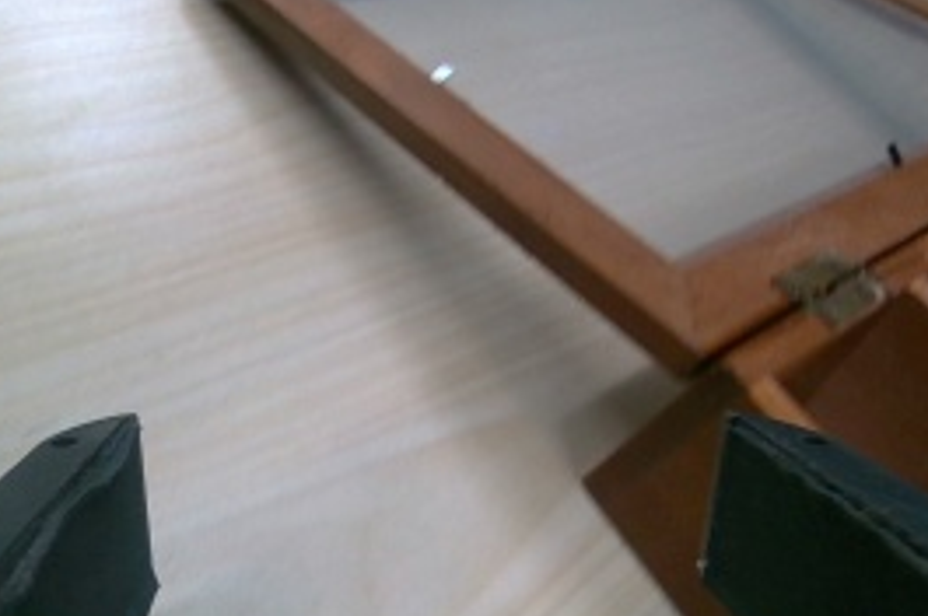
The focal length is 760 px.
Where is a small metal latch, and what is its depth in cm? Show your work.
Location: (831, 285)
Edge pixels: (802, 266), (869, 310)
Apparent size = √((869 − 802)² + (310 − 266)²) = 80 px
Real size ≈ 1.5 cm
Distance = focal length × real size / apparent size = 760 × 1.5 / 80 = 14.2 cm
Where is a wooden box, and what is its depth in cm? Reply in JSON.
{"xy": [877, 316], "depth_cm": 16.4}
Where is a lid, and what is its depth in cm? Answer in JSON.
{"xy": [695, 138], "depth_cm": 26.4}
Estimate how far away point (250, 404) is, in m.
0.164
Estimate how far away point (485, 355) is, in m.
0.188
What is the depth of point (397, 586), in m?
0.152
